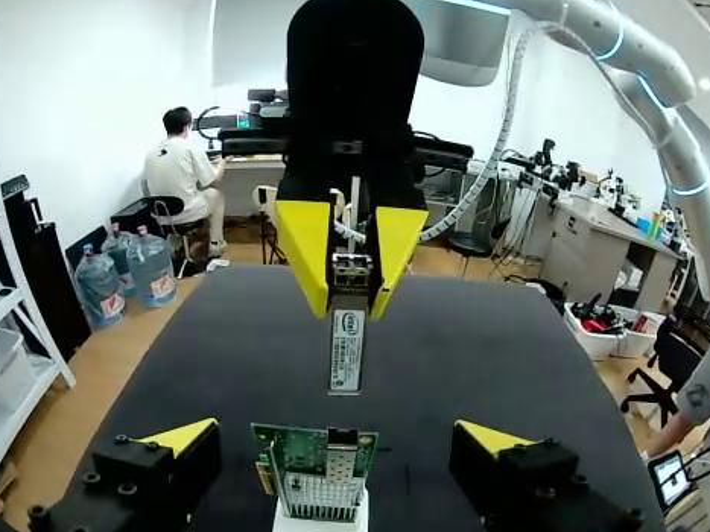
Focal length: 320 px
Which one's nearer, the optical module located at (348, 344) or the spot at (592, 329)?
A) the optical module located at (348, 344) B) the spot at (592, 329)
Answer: A
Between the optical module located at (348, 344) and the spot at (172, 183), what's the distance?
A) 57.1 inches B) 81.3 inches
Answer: B
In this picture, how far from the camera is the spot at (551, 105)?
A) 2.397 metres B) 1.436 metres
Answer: A
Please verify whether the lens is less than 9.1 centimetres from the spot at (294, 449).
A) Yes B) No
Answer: B
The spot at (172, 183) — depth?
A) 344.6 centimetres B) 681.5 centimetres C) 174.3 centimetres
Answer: C
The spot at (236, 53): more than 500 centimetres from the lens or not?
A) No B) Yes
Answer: A
